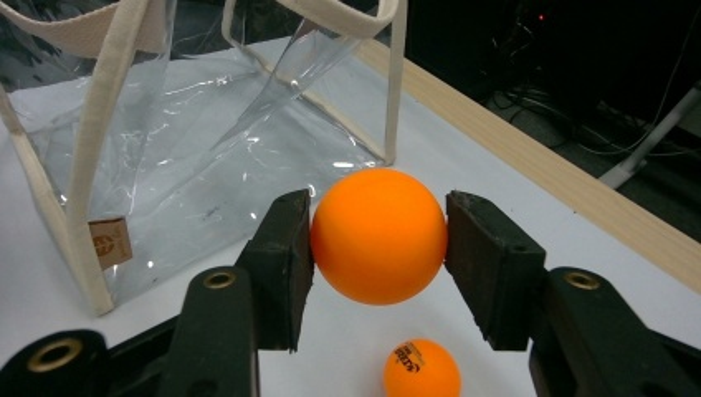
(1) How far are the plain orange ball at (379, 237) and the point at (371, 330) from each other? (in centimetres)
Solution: 16cm.
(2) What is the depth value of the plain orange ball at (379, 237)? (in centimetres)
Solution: 8cm.
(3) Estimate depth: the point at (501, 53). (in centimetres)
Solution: 161cm.
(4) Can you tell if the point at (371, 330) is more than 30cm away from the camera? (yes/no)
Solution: No.
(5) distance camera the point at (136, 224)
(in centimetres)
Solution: 26cm.
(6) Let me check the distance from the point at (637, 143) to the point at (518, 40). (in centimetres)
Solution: 67cm.
